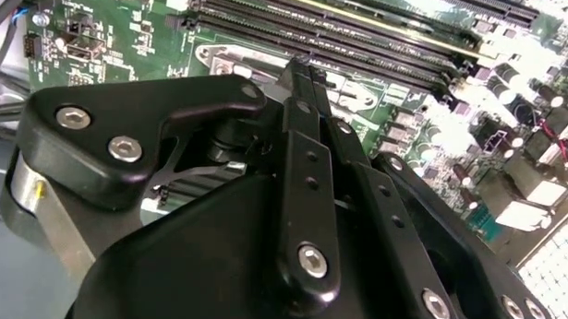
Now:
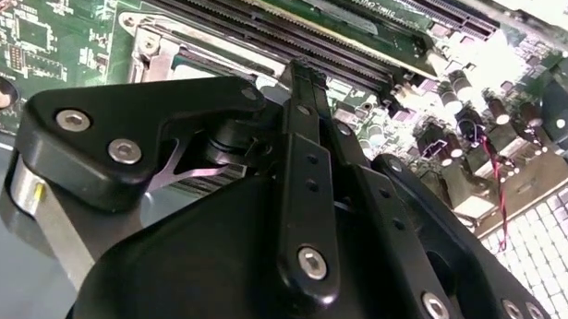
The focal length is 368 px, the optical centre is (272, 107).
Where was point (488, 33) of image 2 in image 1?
[529, 21]
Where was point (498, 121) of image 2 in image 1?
[553, 104]
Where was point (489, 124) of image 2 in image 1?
[543, 111]
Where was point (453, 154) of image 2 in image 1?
[514, 144]
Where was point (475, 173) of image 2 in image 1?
[539, 161]
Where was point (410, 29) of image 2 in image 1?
[456, 28]
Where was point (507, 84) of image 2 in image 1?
[553, 69]
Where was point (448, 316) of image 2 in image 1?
on the gripper
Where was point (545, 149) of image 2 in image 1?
out of view
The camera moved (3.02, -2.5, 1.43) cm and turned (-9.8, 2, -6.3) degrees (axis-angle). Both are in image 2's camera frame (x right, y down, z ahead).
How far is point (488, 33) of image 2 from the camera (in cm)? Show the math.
Match in image 1: (529, 21)
Lens distortion: small
With the camera's turn undone = (529, 21) rotated by (9.8, -2, 6.3) degrees = (534, -16)
Parallax in y = -16 - 33 = -49 px
Pixels from centre = -16 - 107 = -123 px
Depth = (focal length · move down - pixels from centre · move ahead) / parallax = (368 · (-2.5) - (-123) · 1.43) / (-49) = (-920 - (-175.89)) / (-49) = -744.11 / (-49) = 15.2 cm
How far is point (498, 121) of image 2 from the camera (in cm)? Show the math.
Match in image 1: (553, 104)
Lens distortion: small
With the camera's turn undone = (553, 104) rotated by (9.8, -2, 6.3) degrees = (538, 71)
Parallax in y = 71 - 121 = -50 px
Pixels from centre = 71 - 107 = -36 px
Depth = (focal length · move down - pixels from centre · move ahead) / parallax = (368 · (-2.5) - (-36) · 1.43) / (-50) = (-920 - (-51.48)) / (-50) = -868.52 / (-50) = 17.4 cm
